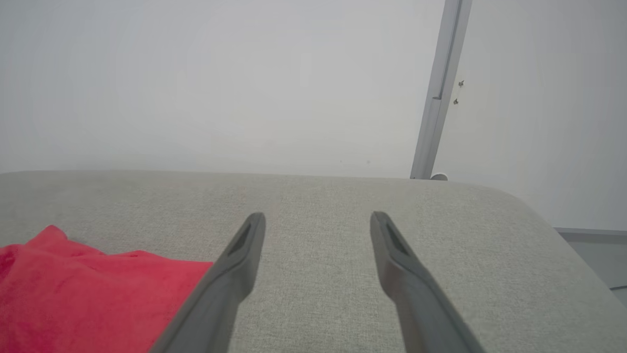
The spot at <533, 142> further away than the spot at <330, 242>? Yes or no?
yes
The spot at <167, 223> further away than the spot at <208, 62>? Yes or no?
no
The spot at <127, 288> further away than the post near <442, 80>? Yes or no?
no
The spot at <438, 166> further away than the spot at <204, 113>? Yes or no?
yes
Now find how far the post near <442, 80> is from the spot at <127, 288>.
about 26.4 in
how far is it the spot at <204, 113> to the spot at <533, 142>
about 32.5 in
